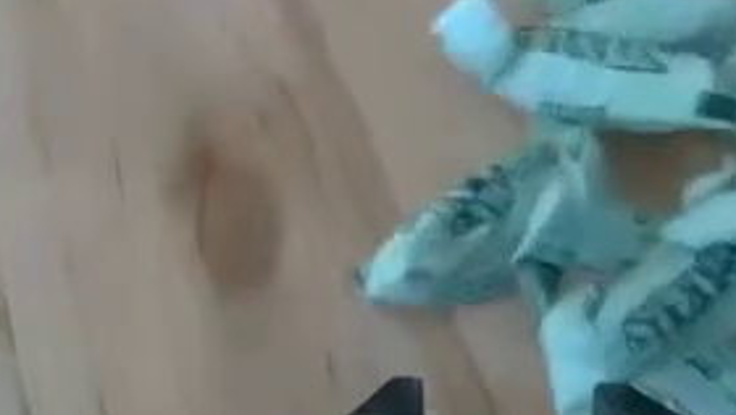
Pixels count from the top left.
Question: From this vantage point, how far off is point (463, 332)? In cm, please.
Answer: 16

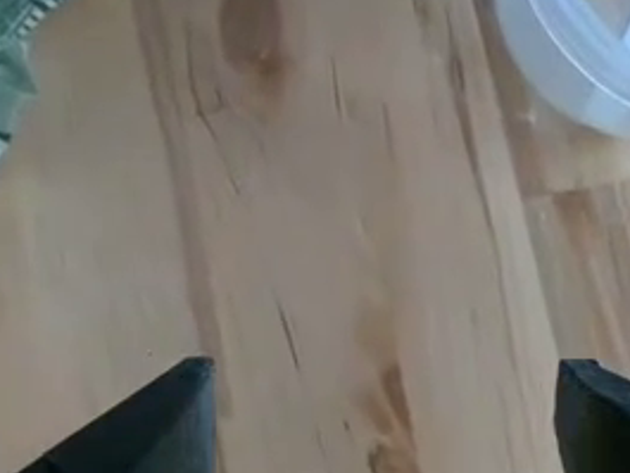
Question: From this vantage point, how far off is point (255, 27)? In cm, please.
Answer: 21

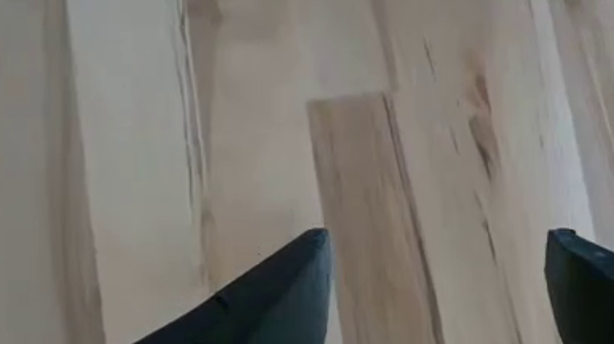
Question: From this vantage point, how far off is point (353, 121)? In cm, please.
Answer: 23

